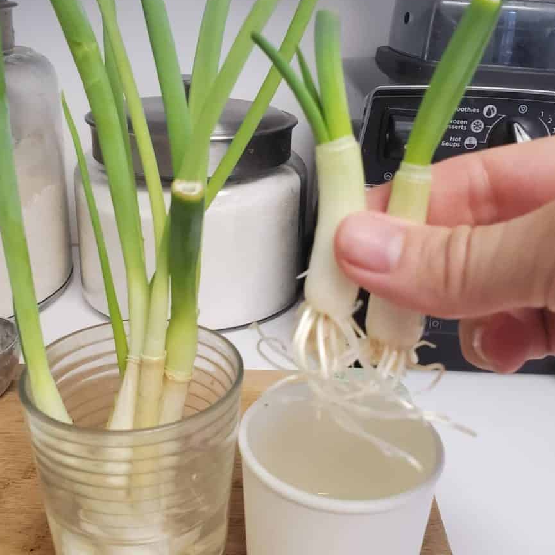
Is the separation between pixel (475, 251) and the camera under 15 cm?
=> No.
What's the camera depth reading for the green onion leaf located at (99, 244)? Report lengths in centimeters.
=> 35.1 cm.
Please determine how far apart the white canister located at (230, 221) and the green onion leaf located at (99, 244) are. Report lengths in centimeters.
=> 14.7 cm.
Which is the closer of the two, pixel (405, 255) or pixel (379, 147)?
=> Pixel (405, 255).
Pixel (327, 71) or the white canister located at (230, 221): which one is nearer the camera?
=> Pixel (327, 71).
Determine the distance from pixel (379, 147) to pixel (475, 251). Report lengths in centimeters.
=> 19.1 cm.
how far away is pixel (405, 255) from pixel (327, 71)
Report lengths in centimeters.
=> 6.0 cm.
